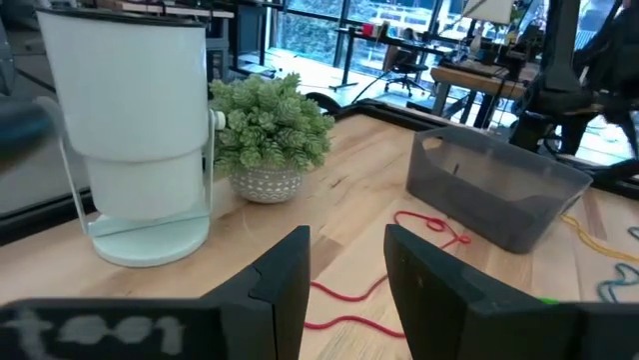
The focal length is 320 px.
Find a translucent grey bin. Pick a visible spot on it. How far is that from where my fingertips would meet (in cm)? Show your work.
Where the fingertips would meet: pixel (351, 240), depth: about 11.0 cm
Translucent grey bin: pixel (497, 196), depth: about 36.9 cm
Ahead = object depth - fingertip depth = 36.9 - 11.0 = 25.9 cm
Right of the fingertips: about 19.2 cm
Down from the fingertips: about -0.4 cm
Total distance = sqrt(ahead^2 + right^2 + down^2) = sqrt(25.9^2 + 19.2^2 + (-0.4)^2) = 32.2 cm
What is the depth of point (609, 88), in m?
0.429
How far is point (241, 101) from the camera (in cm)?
32.7
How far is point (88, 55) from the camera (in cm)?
19.5
